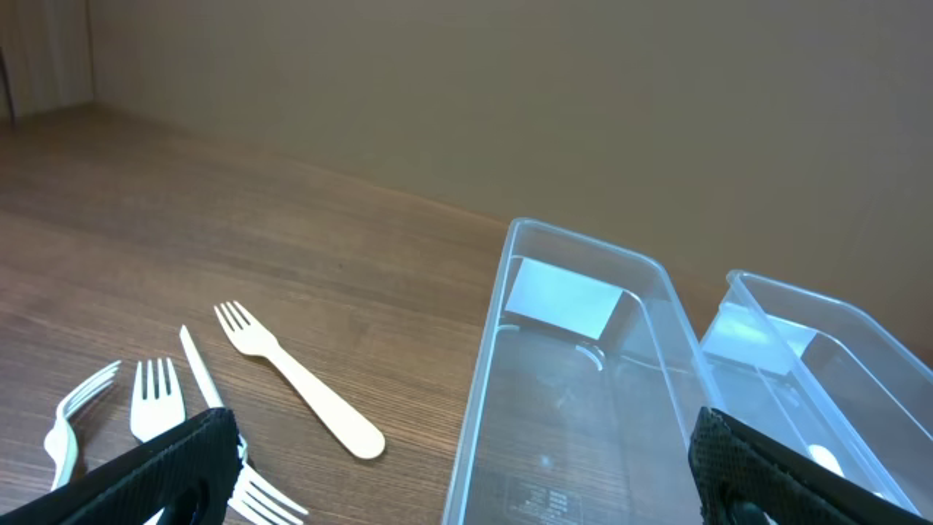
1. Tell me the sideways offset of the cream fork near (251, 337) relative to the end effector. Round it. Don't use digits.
left by six inches
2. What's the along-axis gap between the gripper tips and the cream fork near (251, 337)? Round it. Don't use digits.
eight inches
